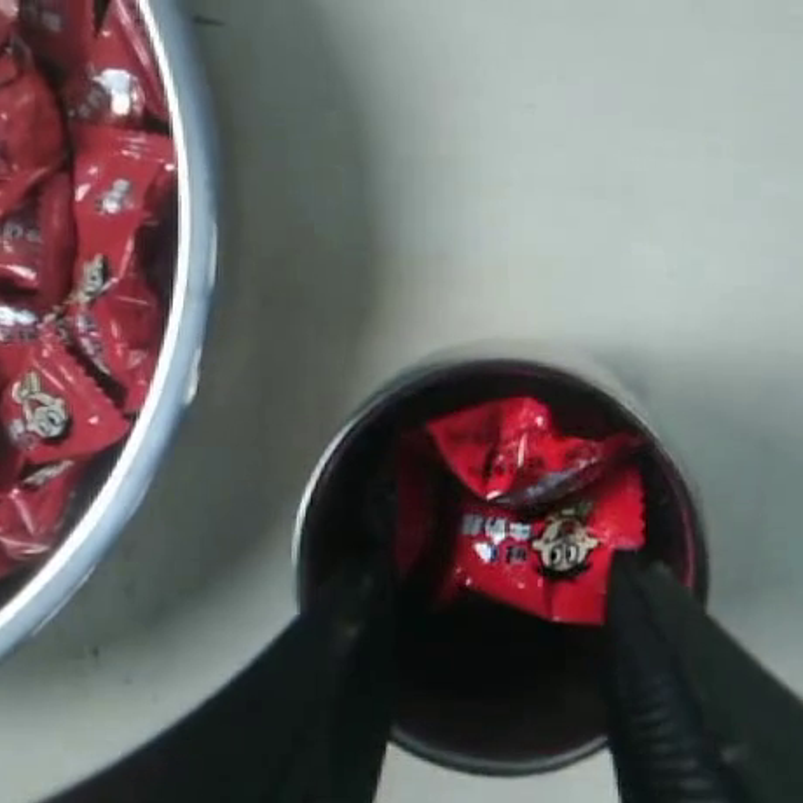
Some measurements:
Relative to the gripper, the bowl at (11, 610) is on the left.
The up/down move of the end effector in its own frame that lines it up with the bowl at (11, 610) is 3.4 cm down.
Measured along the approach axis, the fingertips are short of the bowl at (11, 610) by 5.0 cm.
